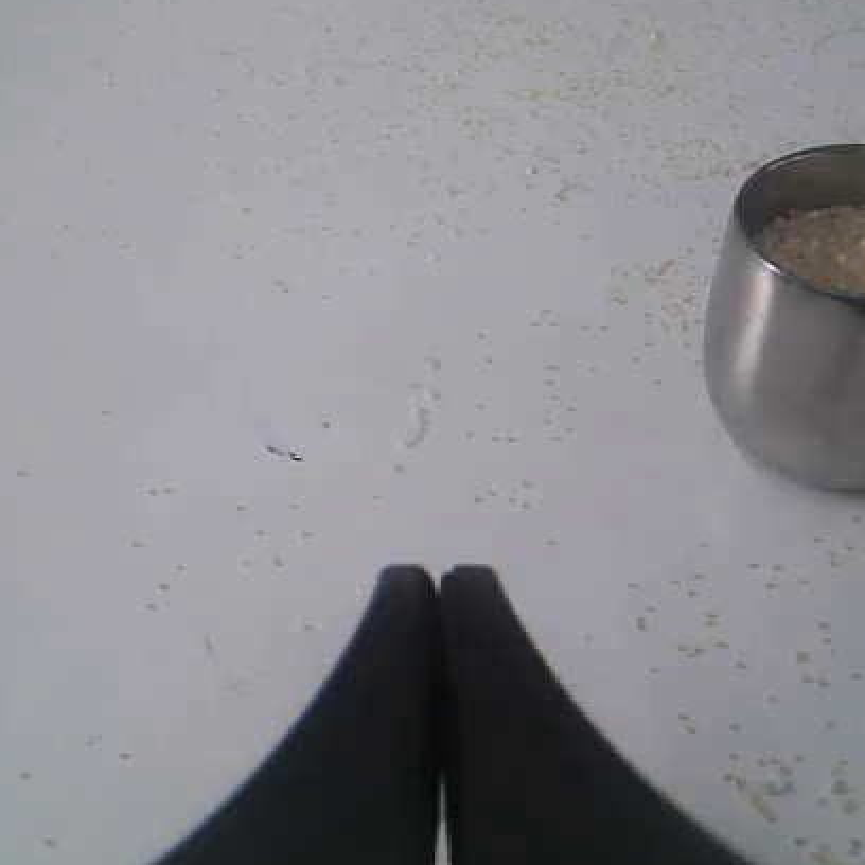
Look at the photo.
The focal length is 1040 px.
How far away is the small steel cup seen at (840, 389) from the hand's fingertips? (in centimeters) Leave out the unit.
18
